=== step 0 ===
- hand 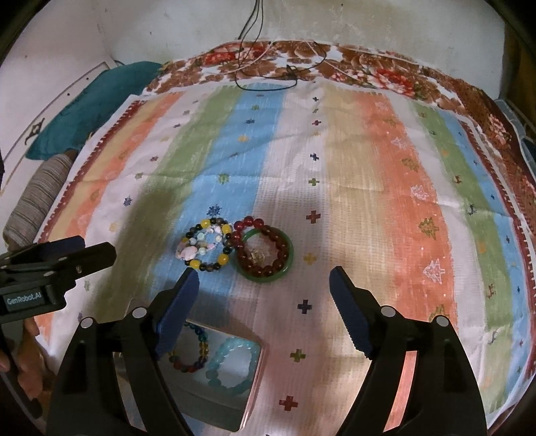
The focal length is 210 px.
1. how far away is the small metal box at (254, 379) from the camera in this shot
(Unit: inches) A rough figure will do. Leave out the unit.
7
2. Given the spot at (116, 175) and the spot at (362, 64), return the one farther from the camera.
spot at (362, 64)
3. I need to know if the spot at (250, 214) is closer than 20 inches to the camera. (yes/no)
Yes.
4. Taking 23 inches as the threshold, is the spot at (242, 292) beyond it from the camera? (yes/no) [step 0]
No.
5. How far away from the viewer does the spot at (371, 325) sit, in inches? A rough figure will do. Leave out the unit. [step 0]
3
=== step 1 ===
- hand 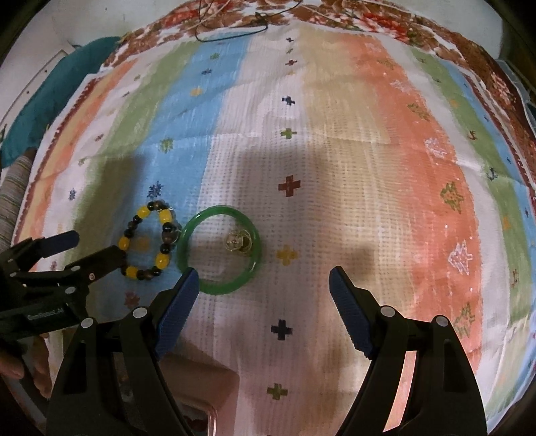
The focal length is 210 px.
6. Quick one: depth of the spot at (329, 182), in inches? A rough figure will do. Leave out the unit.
7
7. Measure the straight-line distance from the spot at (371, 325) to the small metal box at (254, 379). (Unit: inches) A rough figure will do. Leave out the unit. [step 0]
7
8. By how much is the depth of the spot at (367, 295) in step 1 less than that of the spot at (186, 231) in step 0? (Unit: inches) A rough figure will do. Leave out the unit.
8
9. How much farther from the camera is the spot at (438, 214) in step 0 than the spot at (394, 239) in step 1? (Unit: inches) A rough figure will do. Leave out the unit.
4
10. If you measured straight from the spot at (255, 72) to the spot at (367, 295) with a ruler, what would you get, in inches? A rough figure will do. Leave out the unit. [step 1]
12
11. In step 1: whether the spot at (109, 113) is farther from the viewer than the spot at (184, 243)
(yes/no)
Yes.
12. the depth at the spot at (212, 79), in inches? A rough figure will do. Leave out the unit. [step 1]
10
